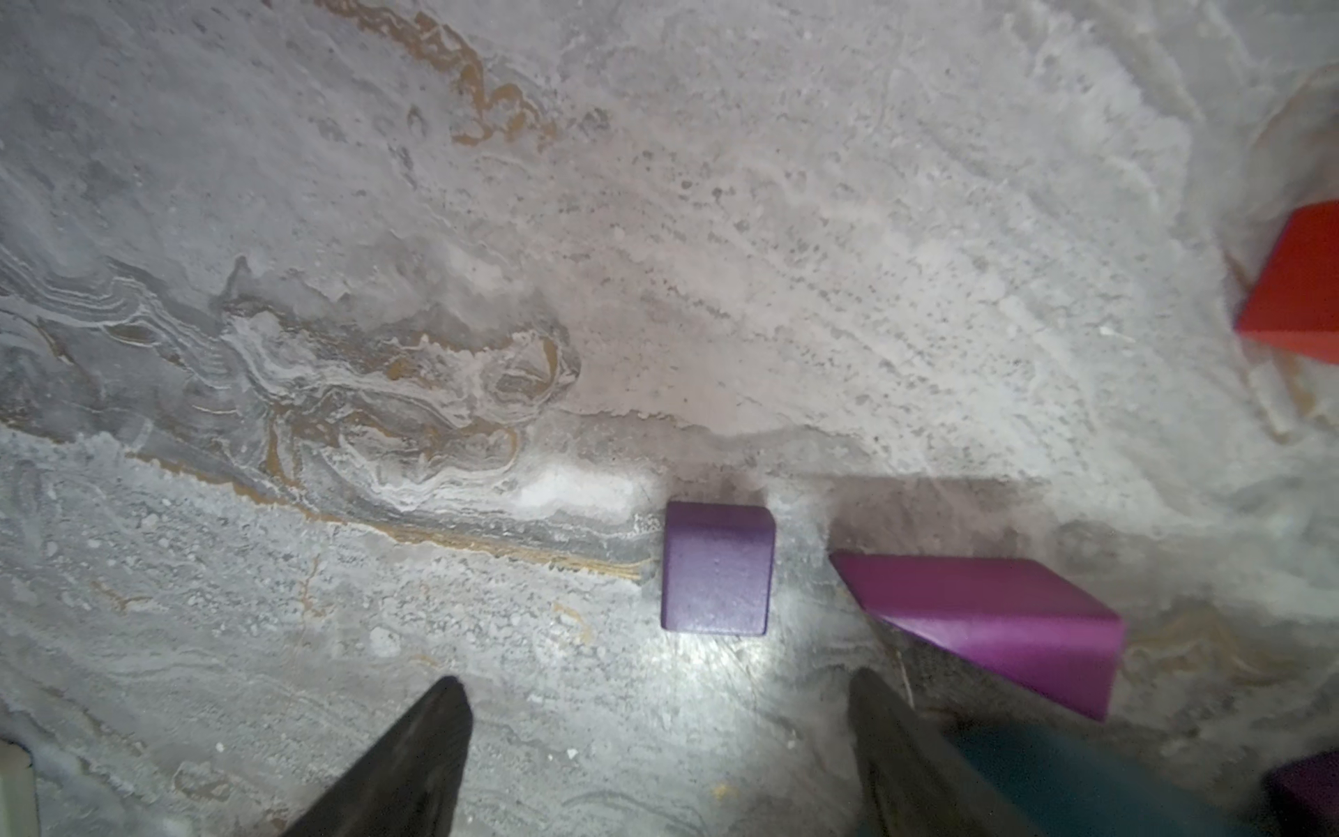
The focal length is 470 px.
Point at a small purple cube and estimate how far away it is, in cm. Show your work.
Position in the image: (717, 570)
Endpoints: (662, 565), (772, 572)
Apparent size = √((772 − 662)² + (572 − 565)²) = 110 px
True size ≈ 2.9 cm
Distance from the camera = focal length × true size / apparent size = 470 × 2.9 / 110 = 12.4 cm
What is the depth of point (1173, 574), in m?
0.130
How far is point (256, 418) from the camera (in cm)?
13.9
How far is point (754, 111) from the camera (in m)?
0.116
